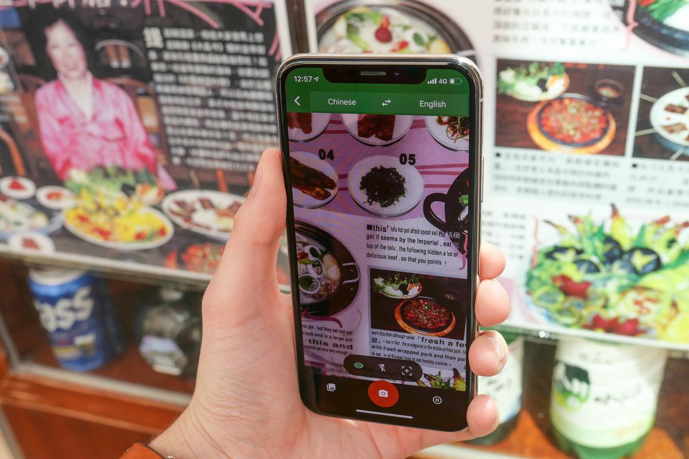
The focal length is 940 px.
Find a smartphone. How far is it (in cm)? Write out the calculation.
Position in the image: (382, 233)
Edges: (373, 54), (393, 423)
Span in the image = sqrt((393 - 373)^2 + (423 - 54)^2) = 370 px
Real span: about 14.2 cm
Distance = focal length * real span / span in the image = 940 * 14.2 / 370 = 36.1 cm
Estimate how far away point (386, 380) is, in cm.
37.8
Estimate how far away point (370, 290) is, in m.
0.372
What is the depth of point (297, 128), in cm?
35.4
